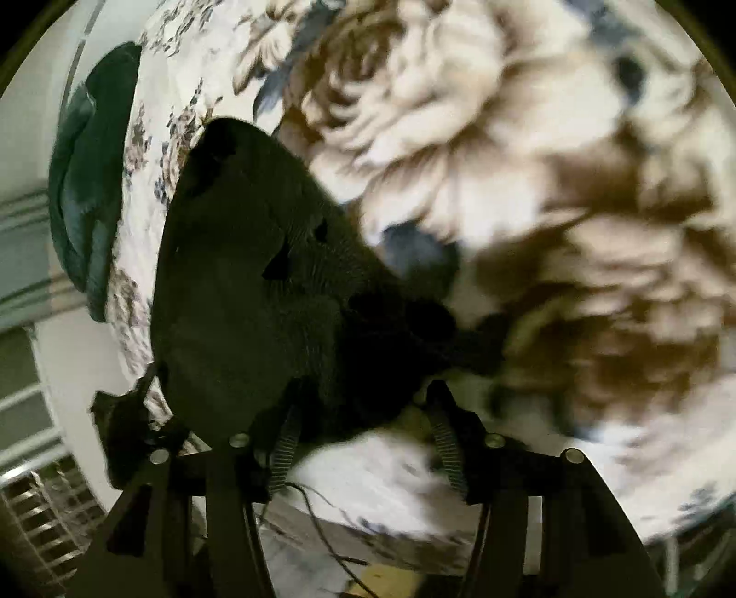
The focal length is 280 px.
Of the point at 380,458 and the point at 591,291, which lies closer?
the point at 591,291

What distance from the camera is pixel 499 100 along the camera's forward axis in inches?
3.26

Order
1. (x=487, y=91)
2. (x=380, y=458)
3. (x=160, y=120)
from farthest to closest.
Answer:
(x=160, y=120), (x=380, y=458), (x=487, y=91)

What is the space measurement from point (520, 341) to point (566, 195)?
6.5cm

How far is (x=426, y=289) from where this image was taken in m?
0.13

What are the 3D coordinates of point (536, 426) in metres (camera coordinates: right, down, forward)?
(0.086, 0.057, 0.114)

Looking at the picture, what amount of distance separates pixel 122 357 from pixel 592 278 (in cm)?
120.7

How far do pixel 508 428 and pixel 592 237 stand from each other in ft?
0.33

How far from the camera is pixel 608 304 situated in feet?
0.28

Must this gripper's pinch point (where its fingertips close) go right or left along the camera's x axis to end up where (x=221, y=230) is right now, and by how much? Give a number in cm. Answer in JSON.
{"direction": "left", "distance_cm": 11.2}

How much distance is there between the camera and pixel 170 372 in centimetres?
26.7

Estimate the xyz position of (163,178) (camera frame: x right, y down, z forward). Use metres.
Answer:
(-0.286, -0.191, 0.297)

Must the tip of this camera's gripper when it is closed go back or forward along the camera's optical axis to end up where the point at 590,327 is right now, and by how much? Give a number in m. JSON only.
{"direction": "back", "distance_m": 0.038}

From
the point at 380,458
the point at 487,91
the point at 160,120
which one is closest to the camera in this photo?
the point at 487,91

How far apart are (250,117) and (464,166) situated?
166 mm

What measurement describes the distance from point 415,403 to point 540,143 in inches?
5.53

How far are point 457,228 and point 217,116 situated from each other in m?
0.24

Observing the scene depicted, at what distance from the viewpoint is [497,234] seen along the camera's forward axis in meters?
0.10

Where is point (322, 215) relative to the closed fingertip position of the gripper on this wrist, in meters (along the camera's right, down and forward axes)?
(-0.024, -0.090, 0.018)

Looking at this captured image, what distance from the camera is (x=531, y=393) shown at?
0.370 ft

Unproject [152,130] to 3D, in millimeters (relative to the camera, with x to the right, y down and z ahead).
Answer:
(-371, -318, 311)

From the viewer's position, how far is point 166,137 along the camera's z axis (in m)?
0.28

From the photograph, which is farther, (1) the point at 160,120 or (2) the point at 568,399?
(1) the point at 160,120

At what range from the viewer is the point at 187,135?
0.794 ft

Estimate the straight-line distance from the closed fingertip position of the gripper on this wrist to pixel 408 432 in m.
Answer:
0.05

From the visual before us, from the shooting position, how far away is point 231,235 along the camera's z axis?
0.19m
